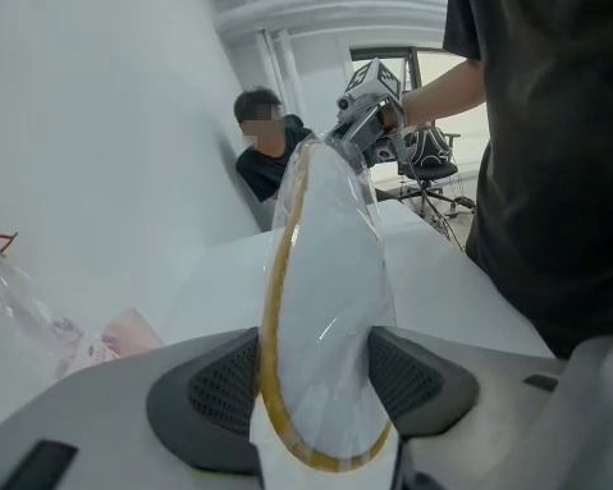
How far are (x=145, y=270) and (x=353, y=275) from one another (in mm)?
429

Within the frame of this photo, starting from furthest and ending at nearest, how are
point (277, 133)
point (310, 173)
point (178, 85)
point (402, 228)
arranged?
point (277, 133)
point (178, 85)
point (402, 228)
point (310, 173)

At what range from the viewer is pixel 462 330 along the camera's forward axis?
189mm

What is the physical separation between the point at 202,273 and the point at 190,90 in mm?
778

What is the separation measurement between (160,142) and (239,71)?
6.043 feet

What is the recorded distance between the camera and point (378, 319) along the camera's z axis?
102 mm

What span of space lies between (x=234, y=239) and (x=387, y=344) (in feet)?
2.814

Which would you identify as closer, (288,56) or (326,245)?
(326,245)

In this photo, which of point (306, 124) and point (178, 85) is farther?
point (306, 124)

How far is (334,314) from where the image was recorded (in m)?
0.100

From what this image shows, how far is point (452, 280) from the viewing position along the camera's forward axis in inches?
9.92

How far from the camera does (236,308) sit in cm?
34.1

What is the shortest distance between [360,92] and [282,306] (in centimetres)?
32.4

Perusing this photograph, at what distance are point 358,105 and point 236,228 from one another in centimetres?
78.6

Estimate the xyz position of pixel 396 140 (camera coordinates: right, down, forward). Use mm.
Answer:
(142, -166, 263)

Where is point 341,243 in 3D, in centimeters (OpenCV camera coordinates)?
(2.1, -0.1, 11.4)

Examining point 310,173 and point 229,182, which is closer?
point 310,173

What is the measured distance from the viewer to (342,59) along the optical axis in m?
1.535

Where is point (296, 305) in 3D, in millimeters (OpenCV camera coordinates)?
(-5, 31, 98)

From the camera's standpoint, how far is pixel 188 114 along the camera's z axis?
23.69 inches

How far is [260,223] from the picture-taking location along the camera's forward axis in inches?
51.91

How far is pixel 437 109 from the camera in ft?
0.759

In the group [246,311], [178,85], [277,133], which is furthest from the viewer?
[277,133]
